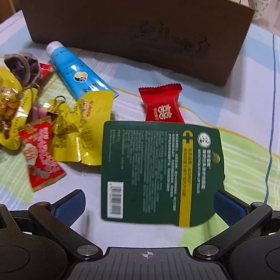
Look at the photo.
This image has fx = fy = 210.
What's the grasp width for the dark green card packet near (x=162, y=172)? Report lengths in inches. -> Somewhere near 4.4 inches.
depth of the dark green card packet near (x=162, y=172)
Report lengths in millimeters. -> About 172 millimeters.
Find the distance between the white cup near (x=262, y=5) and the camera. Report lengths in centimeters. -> Roughly 33.5 centimeters.
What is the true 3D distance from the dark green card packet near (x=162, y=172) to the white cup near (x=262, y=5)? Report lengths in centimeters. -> Approximately 45.2 centimeters.
